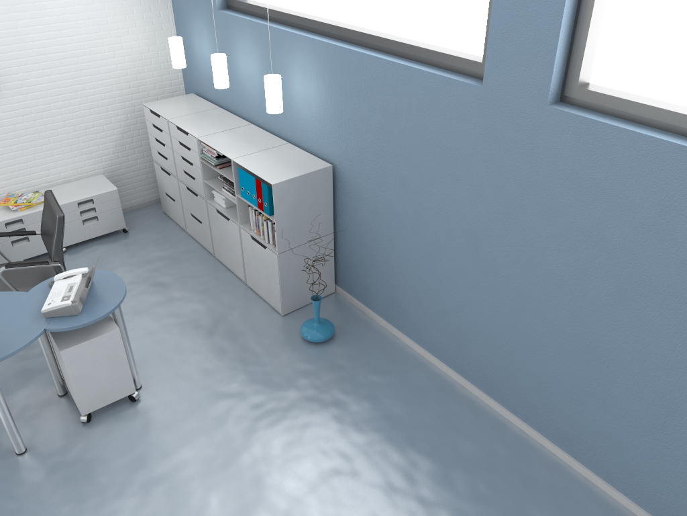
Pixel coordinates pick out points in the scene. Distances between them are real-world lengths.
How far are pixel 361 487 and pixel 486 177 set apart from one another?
74.0 inches

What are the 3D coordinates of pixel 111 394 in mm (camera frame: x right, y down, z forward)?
(-1488, 872, 3820)

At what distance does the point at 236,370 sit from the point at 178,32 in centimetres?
348

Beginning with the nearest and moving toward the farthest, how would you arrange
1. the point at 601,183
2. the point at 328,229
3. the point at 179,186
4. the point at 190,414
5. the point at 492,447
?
the point at 601,183 → the point at 492,447 → the point at 190,414 → the point at 328,229 → the point at 179,186

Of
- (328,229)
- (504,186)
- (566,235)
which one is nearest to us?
(566,235)

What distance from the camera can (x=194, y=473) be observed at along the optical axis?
137 inches

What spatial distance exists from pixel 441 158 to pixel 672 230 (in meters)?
1.35

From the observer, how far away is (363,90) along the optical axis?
3.86m

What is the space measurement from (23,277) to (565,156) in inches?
152

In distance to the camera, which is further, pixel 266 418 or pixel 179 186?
pixel 179 186

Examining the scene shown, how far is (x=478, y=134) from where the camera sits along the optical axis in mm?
3225

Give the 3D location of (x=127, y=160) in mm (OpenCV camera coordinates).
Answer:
(-2195, -987, 6055)

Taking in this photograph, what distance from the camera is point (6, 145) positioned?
5.30 meters

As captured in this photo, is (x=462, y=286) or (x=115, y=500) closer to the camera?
(x=115, y=500)

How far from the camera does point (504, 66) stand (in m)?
2.94

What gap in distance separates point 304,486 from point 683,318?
7.05ft

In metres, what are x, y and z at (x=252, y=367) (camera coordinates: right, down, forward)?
(-0.64, 0.78, 4.22)

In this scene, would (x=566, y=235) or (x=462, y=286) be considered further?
(x=462, y=286)

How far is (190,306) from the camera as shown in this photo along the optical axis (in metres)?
4.85

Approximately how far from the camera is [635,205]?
264cm

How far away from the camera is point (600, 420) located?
3.22m

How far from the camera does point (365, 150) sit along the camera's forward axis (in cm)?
406

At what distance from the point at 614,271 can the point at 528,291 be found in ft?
1.83
